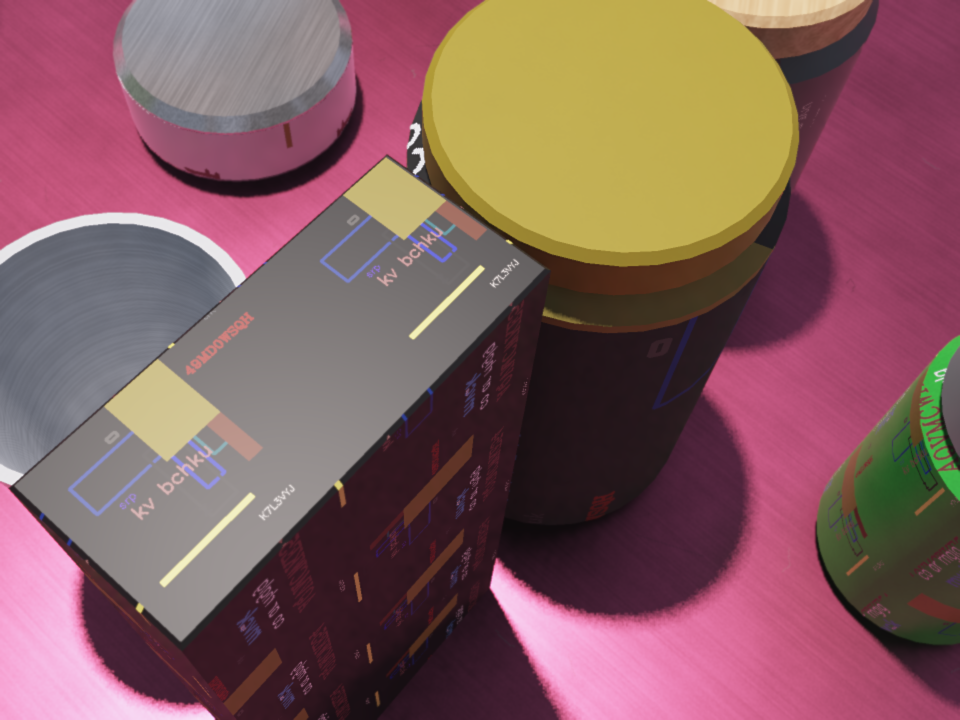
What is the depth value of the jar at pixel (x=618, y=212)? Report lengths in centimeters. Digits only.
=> 22.4
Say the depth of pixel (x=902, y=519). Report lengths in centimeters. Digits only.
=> 29.1
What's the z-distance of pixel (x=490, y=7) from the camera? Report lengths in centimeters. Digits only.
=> 24.9
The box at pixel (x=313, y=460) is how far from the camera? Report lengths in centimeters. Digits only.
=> 16.3
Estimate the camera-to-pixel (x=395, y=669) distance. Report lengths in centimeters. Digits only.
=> 29.3
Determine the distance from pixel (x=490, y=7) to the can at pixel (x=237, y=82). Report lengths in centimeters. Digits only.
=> 16.2
